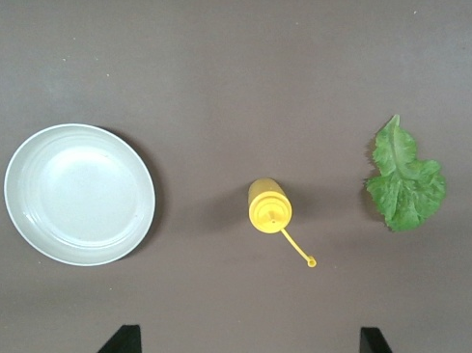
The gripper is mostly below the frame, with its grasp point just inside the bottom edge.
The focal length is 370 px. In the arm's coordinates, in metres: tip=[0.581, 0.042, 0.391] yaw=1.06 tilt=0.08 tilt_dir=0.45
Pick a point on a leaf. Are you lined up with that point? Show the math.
Leaf: pixel (407, 193)
Going straight down, the gripper lands at: (251, 218)
Gap right in the image ≈ 0.233 m
Gap up in the image ≈ 0.003 m
Image right, in the arm's axes = (cos(yaw), sin(yaw)) = (cos(1.06), sin(1.06)) = (0.489, 0.872)
Image up, in the arm's axes = (-sin(yaw), cos(yaw)) = (-0.872, 0.489)
Move = gap right × image right + gap up × image up = 0.233 × (0.489, 0.872) + 0.003 × (-0.872, 0.489) = (0.111, 0.205) m
Goal = tip + move = (0.581, 0.042) + (0.111, 0.205) = (0.692, 0.247) m
Length of the move = √(0.111² + 0.205²) = 0.233 m
Lined up (within 0.02 m)? 0.233 ≥ 0.02, so no
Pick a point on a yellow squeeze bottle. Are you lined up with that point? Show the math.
Yellow squeeze bottle: pixel (270, 210)
Going straight down, the gripper lands at: (251, 218)
Gap right in the image ≈ 0.021 m
Gap up in the image ≈ 0.009 m
Image right, in the arm's axes = (cos(yaw), sin(yaw)) = (cos(1.06), sin(1.06)) = (0.489, 0.872)
Image up, in the arm's axes = (-sin(yaw), cos(yaw)) = (-0.872, 0.489)
Move = gap right × image right + gap up × image up = 0.021 × (0.489, 0.872) + 0.009 × (-0.872, 0.489) = (0.002, 0.023) m
Goal = tip + move = (0.581, 0.042) + (0.002, 0.023) = (0.583, 0.065) m
Length of the move = √(0.002² + 0.023²) = 0.023 m
Lined up (within 0.02 m)? 0.023 ≥ 0.02, so no
